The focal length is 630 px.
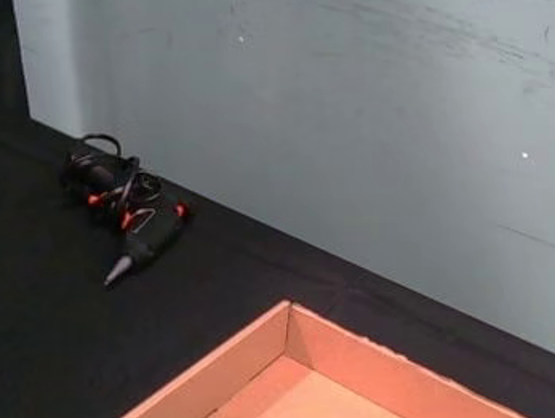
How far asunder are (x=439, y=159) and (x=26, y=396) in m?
0.518

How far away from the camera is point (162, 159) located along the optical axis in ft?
3.323

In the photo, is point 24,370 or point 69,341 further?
point 69,341

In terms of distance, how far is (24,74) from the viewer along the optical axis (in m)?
1.150

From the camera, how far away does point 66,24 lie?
1.041 m

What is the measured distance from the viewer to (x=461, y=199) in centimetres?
72.2

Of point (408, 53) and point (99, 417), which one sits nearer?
point (99, 417)

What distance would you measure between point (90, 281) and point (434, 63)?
0.439 m

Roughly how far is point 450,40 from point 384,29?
80 millimetres

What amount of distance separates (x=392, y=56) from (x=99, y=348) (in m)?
0.480

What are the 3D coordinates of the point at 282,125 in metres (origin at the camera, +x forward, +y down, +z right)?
(0.847, -0.109, 0.008)

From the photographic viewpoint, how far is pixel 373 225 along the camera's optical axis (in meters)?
0.810

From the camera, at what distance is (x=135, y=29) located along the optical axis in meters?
0.954

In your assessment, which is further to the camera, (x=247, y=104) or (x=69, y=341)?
(x=247, y=104)

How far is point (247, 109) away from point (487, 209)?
0.354 metres

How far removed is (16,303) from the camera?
42.3cm

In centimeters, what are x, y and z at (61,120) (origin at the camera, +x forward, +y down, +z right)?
(113.4, -15.0, -36.8)

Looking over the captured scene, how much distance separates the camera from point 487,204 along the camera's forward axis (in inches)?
27.71

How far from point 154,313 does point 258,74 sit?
0.485 meters

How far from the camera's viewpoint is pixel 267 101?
84.8 centimetres

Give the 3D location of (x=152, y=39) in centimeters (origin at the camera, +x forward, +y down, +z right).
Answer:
(93.8, -24.2, -17.6)

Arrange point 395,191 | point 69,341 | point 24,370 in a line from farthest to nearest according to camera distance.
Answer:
point 395,191 → point 69,341 → point 24,370

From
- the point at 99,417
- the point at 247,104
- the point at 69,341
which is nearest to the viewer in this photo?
the point at 99,417
